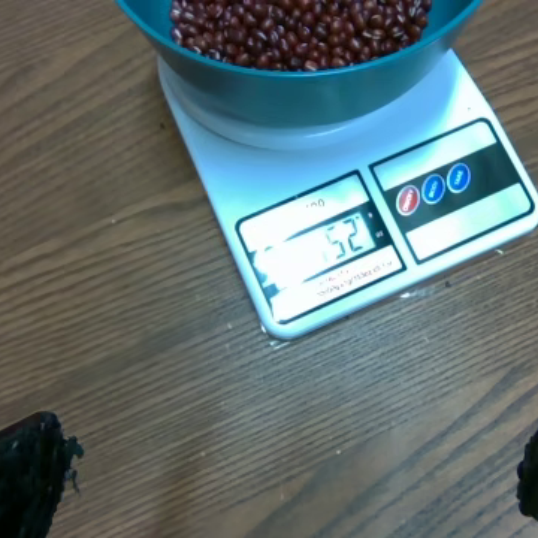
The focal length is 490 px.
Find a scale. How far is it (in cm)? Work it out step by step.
Location: (360, 202)
Edge pixels: (212, 206), (479, 91)
Span in the image = sqrt((479 - 212)**2 + (206 - 91)**2) = 291 px
Real span ~ 15.0 cm
Distance from the camera = focal length * real span / span in the image = 490 * 15.0 / 291 = 25.3 cm
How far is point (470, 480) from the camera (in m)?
0.222
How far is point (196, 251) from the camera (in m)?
0.255
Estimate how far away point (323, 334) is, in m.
0.242
